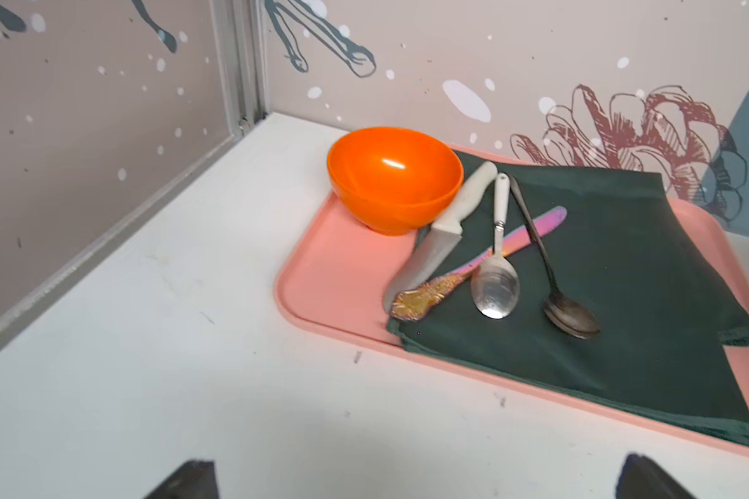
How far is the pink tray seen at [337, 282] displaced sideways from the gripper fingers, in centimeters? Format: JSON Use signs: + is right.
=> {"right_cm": -6.1}
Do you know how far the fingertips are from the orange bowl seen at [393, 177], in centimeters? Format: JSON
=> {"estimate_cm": 30.2}
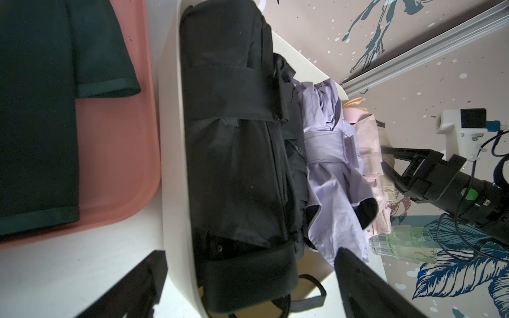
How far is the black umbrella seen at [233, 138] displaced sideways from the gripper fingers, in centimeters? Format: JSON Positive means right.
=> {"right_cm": -1.0}
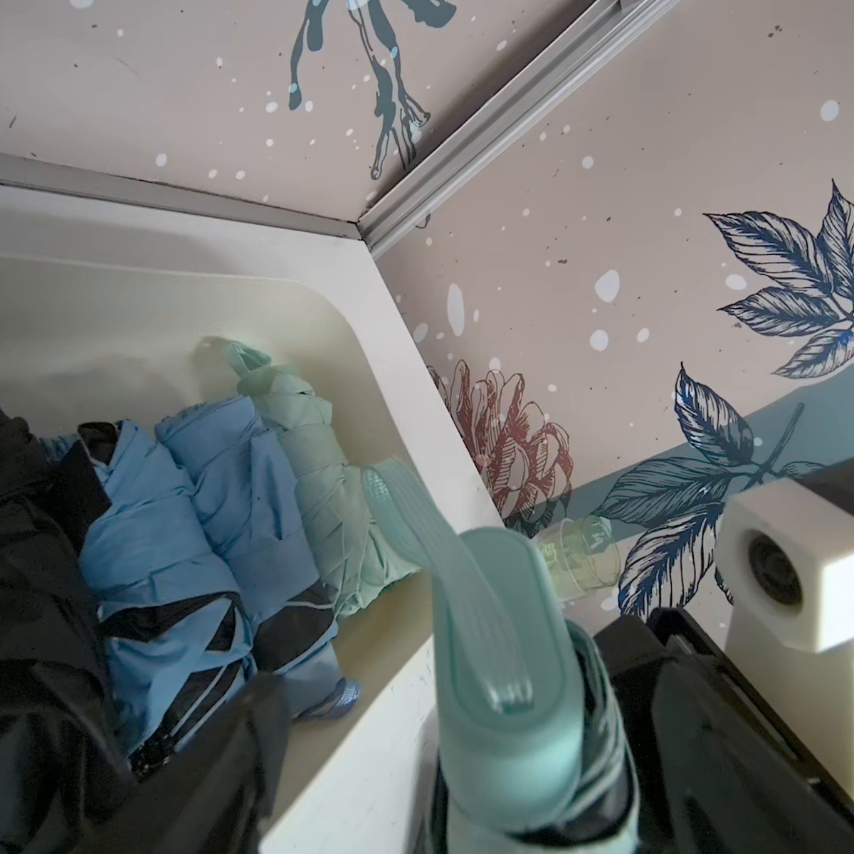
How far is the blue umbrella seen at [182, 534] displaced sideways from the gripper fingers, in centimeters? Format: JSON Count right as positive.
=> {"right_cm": -14.0}
